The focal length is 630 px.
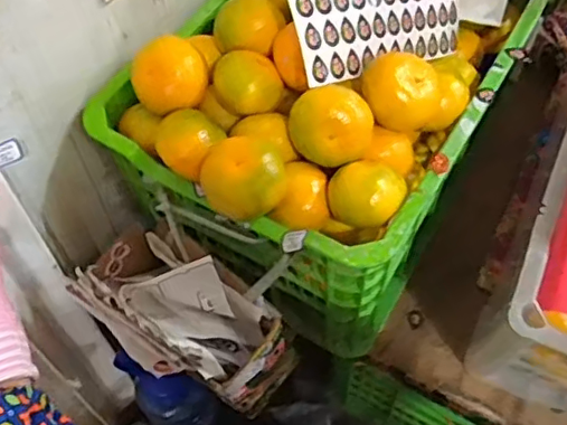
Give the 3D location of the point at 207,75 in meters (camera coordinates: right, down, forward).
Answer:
(-0.069, -0.125, 0.569)

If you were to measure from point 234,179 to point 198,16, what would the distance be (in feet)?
0.862

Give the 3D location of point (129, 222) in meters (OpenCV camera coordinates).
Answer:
(-0.185, 0.010, 0.759)

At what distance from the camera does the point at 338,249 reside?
0.500m

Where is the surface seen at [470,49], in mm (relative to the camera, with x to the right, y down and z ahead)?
(208, -182, 697)

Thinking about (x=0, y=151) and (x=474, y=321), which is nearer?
(x=0, y=151)

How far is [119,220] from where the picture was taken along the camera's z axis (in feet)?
2.464

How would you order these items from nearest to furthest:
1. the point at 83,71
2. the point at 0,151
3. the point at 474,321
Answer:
the point at 0,151, the point at 83,71, the point at 474,321

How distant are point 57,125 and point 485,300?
1.606 feet

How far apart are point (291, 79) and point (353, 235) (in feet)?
0.495

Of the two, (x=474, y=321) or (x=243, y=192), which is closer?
(x=243, y=192)

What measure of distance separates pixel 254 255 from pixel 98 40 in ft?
0.812

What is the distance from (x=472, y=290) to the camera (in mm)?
726

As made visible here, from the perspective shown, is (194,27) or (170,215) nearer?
(170,215)

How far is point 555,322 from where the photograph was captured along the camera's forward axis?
1.736ft

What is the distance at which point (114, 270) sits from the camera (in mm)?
654

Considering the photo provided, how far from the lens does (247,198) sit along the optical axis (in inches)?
19.98

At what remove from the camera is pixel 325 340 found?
69.9cm

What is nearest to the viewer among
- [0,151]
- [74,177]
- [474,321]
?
[0,151]

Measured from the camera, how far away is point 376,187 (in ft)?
1.658

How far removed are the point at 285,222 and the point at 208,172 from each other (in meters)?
0.082

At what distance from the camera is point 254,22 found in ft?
1.867

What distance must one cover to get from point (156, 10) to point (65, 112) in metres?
0.135
